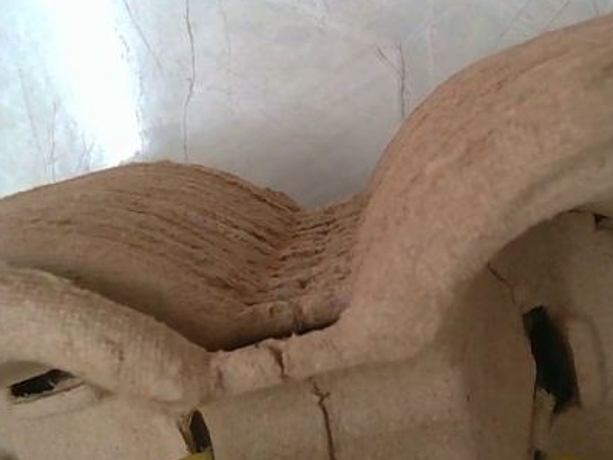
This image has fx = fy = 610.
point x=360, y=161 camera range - 15.1 centimeters
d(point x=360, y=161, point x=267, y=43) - 3.5 centimeters
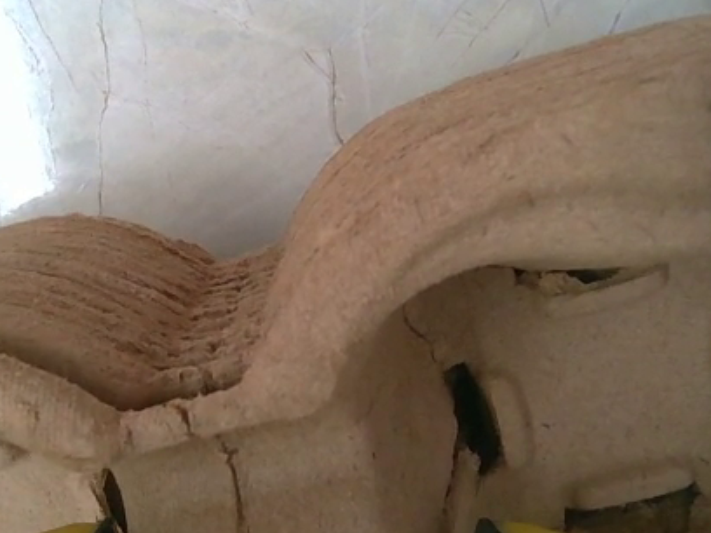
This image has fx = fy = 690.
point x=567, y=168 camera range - 6.5 centimeters
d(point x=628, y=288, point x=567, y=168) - 4.3 centimeters
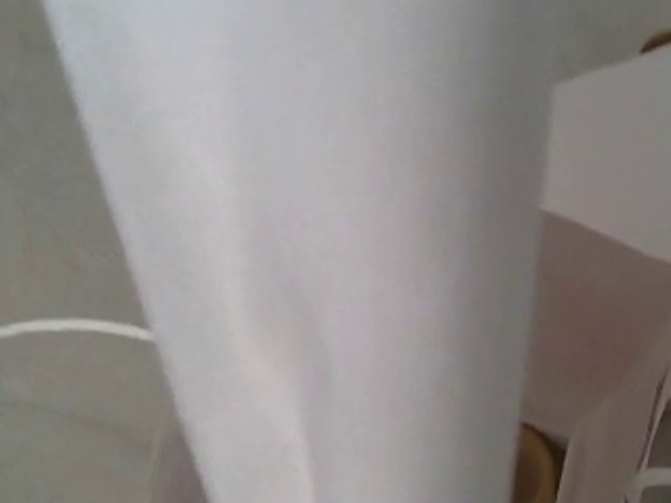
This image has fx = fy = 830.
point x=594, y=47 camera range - 57.7 centimeters
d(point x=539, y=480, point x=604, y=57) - 30.7 centimeters
